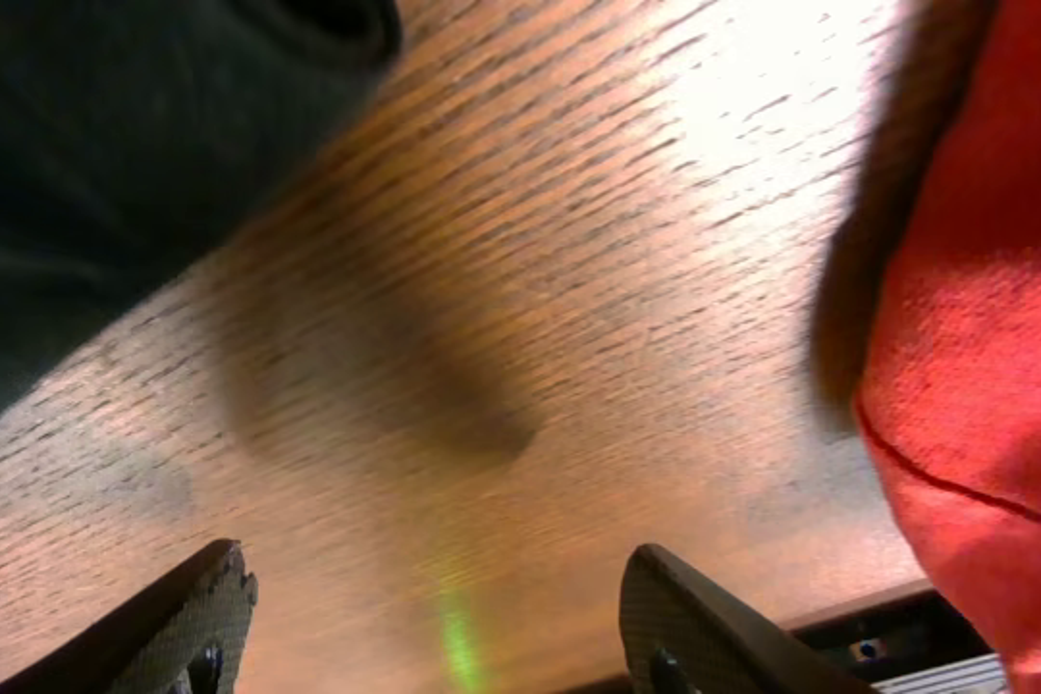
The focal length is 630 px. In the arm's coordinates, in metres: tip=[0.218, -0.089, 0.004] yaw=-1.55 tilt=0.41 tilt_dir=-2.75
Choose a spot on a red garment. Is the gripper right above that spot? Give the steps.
Red garment: at (955, 405)
Spot straight below the gripper: (418, 480)
Error right in the image ≈ 0.070 m
Error up in the image ≈ 0.028 m
Image right, in the arm's axes = (cos(yaw), sin(yaw)) = (cos(-1.55), sin(-1.55)) = (0.021, -1.000)
Image up, in the arm's axes = (-sin(yaw), cos(yaw)) = (1.000, 0.021)
Move = error right × image right + error up × image up = 0.070 × (0.021, -1.000) + 0.028 × (1.000, 0.021) = (0.029, -0.069) m
Goal = tip + move = (0.218, -0.089) + (0.029, -0.069) = (0.247, -0.158) m
Length of the move = √(0.029² + (-0.069)²) = 0.075 m
Lined up (within 0.02 m)? 0.075 ≥ 0.02, so no
